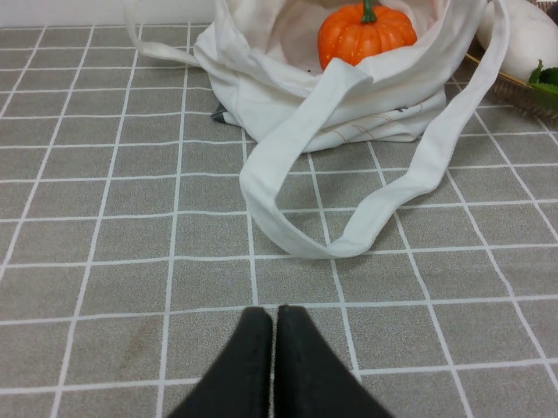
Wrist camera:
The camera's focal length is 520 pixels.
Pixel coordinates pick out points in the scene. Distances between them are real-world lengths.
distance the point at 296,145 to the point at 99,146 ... 0.164m
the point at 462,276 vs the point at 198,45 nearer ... the point at 462,276
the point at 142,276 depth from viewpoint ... 0.294m
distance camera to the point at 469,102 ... 0.350m
